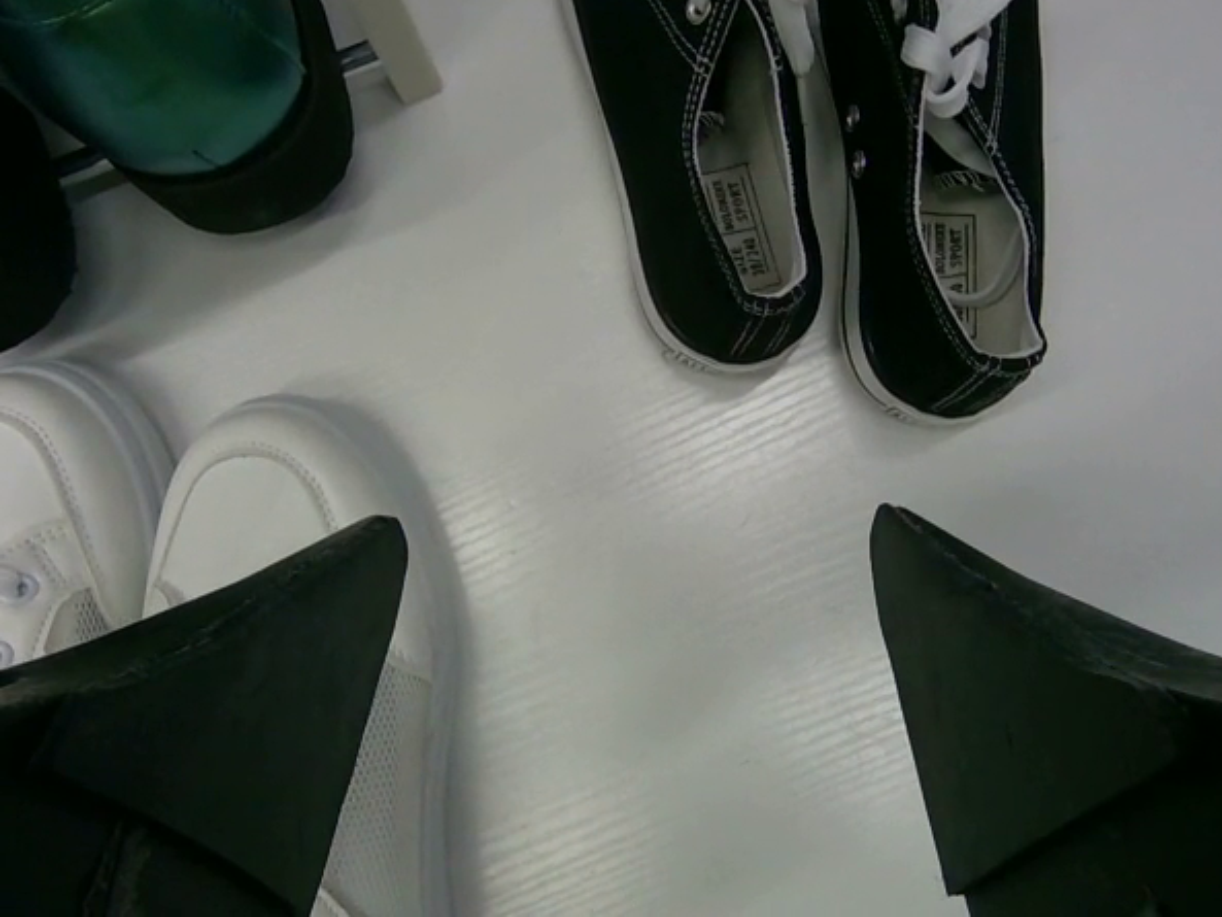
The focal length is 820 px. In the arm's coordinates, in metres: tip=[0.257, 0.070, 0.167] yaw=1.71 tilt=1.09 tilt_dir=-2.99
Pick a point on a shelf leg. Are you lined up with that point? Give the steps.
Shelf leg: pixel (402, 21)
Spot straight below the gripper: (660, 567)
Error right in the picture ~ -0.084 m
Error up in the picture ~ 0.179 m
Picture right, in the arm's axes = (cos(yaw), sin(yaw)) = (cos(1.71), sin(1.71)) = (-0.139, 0.990)
Picture up, in the arm's axes = (-sin(yaw), cos(yaw)) = (-0.990, -0.139)
Move = error right * picture right + error up * picture up = -0.084 * (-0.139, 0.990) + 0.179 * (-0.990, -0.139) = (-0.166, -0.108) m
Goal = tip + move = (0.257, 0.070) + (-0.166, -0.108) = (0.091, -0.038) m
Length of the move = sqrt((-0.166)**2 + (-0.108)**2) = 0.198 m
Lined up (within 0.02 m)? 0.198 >= 0.02, so no
